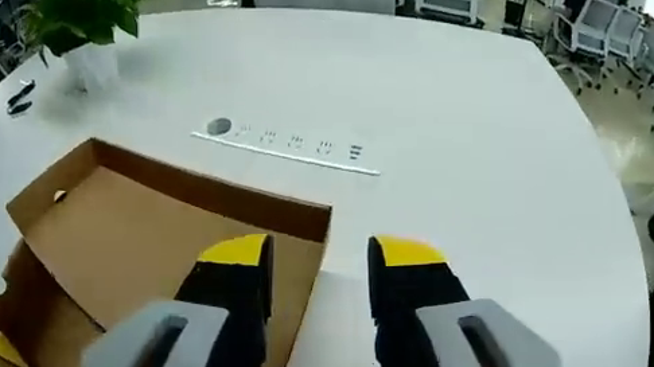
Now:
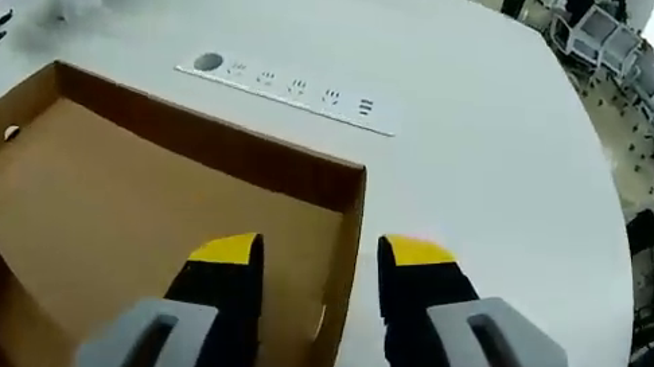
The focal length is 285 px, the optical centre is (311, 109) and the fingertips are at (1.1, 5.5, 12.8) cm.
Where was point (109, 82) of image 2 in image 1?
[137, 155]
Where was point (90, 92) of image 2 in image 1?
[122, 162]
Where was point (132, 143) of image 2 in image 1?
[158, 200]
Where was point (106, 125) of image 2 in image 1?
[136, 186]
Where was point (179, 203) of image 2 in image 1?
[198, 244]
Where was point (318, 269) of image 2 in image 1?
[303, 296]
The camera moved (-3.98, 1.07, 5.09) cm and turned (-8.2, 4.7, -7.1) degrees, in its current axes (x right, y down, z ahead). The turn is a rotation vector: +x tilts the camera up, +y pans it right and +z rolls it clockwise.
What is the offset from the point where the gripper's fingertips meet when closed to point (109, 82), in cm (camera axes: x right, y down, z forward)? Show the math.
Same point in image 1: (137, 155)
Lens distortion: too large to triangulate
Estimated depth ≈ 18.0 cm
Right of the camera ≈ -15.8 cm
Down from the camera ≈ -2.1 cm
Offset = (right, down, depth) - fingertips = (-15.8, -2.1, 18.0) - (1.1, 5.5, 12.8) = (-16.9, -7.6, 5.2) cm
Between the fingers? no
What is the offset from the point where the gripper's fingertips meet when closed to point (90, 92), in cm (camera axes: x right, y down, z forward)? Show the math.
Same point in image 1: (122, 162)
Lens distortion: too large to triangulate
Estimated depth ≈ 19.3 cm
Right of the camera ≈ -19.4 cm
Down from the camera ≈ -1.6 cm
Offset = (right, down, depth) - fingertips = (-19.4, -1.6, 19.3) - (1.1, 5.5, 12.8) = (-20.5, -7.1, 6.5) cm
Between the fingers? no
